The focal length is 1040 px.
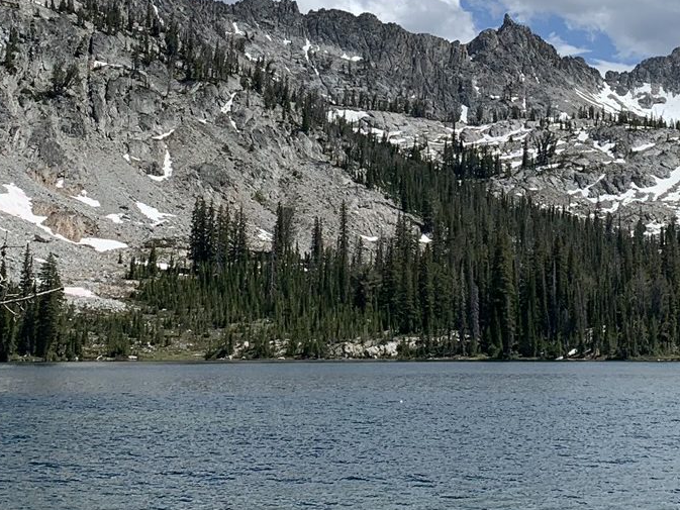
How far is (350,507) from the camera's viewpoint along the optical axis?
108ft

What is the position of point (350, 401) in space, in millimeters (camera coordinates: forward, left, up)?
(80993, -1144, -11176)

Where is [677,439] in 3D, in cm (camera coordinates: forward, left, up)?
(5132, -1720, -943)

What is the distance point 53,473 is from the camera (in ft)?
136

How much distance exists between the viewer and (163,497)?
35.3 meters

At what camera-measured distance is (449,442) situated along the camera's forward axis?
5086 centimetres

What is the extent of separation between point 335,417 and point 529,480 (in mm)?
29333

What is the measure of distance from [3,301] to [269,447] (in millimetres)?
39204

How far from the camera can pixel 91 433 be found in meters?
56.1

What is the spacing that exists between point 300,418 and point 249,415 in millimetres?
3752

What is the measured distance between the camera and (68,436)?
5458 centimetres

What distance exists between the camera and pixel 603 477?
38183 mm

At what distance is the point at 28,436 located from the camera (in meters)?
54.6

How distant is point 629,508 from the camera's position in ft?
102

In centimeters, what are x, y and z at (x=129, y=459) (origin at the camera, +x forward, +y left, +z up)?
(4570, 843, -847)
